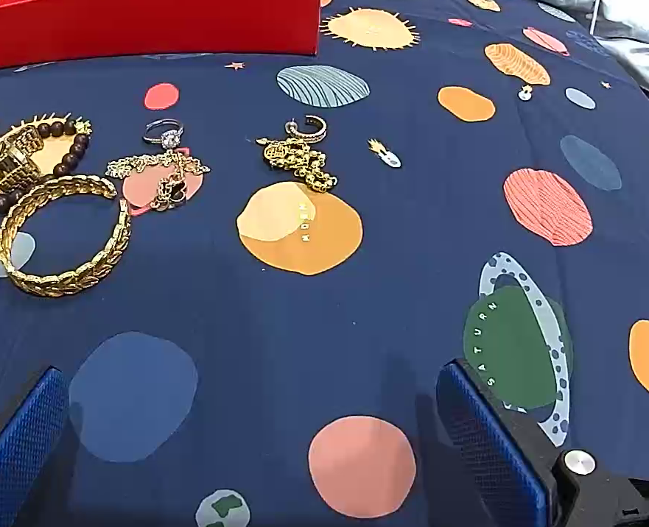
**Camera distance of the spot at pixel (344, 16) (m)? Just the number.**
0.308

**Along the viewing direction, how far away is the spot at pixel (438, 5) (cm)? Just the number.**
35.3

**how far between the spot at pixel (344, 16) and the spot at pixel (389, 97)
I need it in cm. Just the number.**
12.1

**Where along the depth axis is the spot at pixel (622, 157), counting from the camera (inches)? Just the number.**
9.0

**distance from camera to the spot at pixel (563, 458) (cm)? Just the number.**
7.4

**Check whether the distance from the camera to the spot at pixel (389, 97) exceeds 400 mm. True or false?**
false

